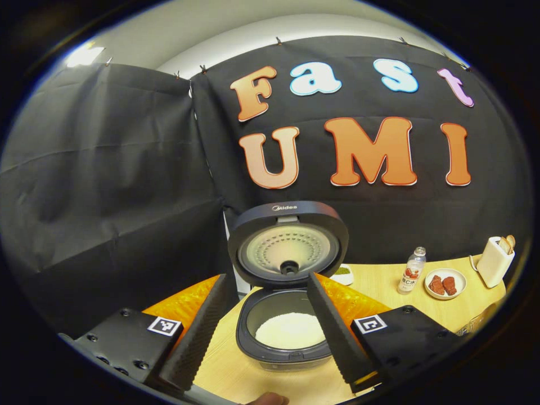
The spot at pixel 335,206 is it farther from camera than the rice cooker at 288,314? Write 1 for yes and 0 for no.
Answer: 1
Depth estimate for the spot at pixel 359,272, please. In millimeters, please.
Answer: About 604 mm.
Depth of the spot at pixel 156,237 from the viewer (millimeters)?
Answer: About 633 mm.
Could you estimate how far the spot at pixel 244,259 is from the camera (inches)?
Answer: About 13.8 in.
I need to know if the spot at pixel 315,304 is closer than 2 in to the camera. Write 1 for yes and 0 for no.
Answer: 0
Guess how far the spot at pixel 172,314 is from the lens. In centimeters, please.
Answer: About 7.3 cm.
